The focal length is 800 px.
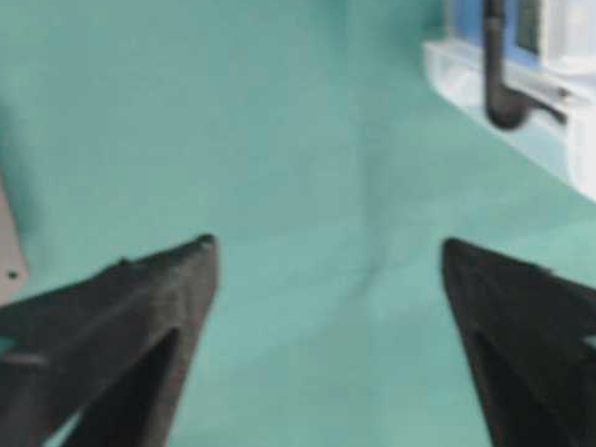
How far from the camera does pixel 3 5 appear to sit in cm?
37.7

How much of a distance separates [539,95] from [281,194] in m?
0.173

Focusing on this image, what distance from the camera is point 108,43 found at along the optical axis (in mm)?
396

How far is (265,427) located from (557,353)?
430 mm

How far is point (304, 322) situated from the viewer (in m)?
0.491

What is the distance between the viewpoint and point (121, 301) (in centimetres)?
12.1

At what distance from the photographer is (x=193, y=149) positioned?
1.408ft

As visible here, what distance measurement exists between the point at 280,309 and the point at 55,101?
17.6 centimetres

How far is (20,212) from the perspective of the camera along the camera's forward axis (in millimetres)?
418

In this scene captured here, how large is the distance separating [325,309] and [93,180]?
0.524ft

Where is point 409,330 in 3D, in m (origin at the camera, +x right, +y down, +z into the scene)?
(0.072, 0.068, 0.513)

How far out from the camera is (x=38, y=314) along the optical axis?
113mm

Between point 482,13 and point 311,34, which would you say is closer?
point 482,13

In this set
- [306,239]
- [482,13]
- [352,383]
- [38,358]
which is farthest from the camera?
[352,383]

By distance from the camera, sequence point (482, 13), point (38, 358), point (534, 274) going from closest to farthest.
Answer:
point (38, 358) → point (534, 274) → point (482, 13)

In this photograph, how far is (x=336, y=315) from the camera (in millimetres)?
495

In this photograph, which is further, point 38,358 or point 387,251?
point 387,251

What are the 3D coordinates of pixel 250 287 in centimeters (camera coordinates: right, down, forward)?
(-2.7, 3.7, 47.1)

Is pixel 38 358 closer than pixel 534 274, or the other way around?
pixel 38 358

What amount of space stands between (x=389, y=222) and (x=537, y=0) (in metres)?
0.178

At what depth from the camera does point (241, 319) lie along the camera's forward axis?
0.478 m

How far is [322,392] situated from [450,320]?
9.4 cm

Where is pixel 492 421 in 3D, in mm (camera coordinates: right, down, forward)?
(33, 34, 136)
